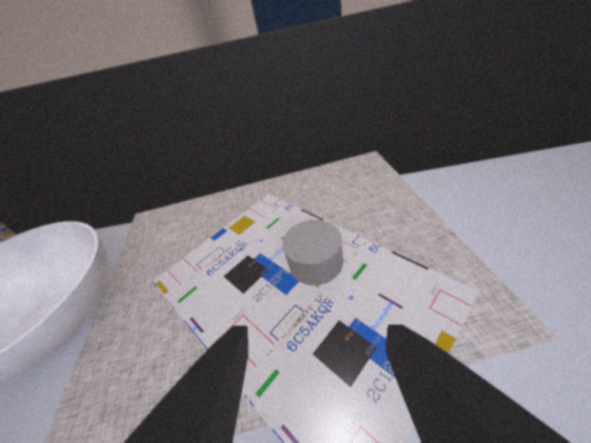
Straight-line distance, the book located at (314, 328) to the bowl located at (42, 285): 33 centimeters.
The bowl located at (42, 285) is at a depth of 31 centimeters.
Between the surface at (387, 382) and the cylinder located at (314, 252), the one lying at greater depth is the cylinder located at (314, 252).
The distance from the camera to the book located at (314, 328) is 20 centimeters.
